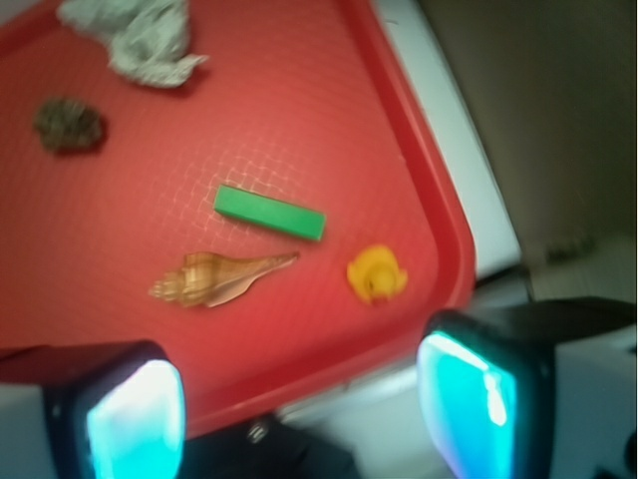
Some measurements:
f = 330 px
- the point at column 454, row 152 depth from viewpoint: 22.6 centimeters
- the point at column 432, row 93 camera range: 22.5 centimeters
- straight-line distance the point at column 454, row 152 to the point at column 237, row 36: 16.6 centimeters
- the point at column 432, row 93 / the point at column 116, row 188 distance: 22.1 centimeters
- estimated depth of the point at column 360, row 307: 21.3 centimeters
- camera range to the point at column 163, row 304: 20.2 centimeters
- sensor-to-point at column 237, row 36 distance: 20.9 centimeters
